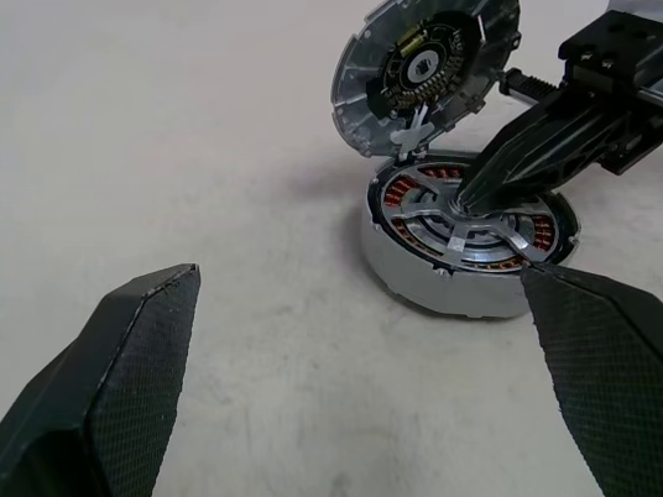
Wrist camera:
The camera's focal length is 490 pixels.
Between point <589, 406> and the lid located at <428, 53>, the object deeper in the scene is the lid located at <428, 53>.
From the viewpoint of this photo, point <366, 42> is 14.7 cm away.
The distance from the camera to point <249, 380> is 16.5 cm.
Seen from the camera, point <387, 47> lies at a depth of 15.4 cm.
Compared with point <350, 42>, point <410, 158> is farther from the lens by 5.6 cm.
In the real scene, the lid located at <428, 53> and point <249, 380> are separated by 12.7 cm, point to point.
